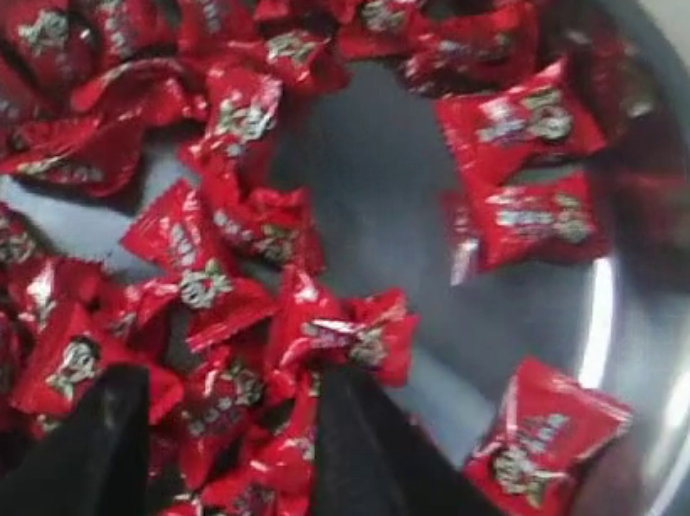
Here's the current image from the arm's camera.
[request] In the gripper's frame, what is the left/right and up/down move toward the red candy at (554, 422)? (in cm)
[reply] The gripper should go 8.4 centimetres right and 5.9 centimetres down.
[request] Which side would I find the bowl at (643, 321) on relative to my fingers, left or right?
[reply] Confirmed: right.
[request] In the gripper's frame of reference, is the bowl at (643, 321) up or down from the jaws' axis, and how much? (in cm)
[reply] For the arm to point straight at the bowl at (643, 321), its up/down shift in the gripper's own frame is 3.9 centimetres down.
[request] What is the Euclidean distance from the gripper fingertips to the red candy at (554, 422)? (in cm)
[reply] I estimate 13.1 centimetres.
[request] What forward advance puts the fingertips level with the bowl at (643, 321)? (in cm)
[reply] Still 10.0 centimetres.
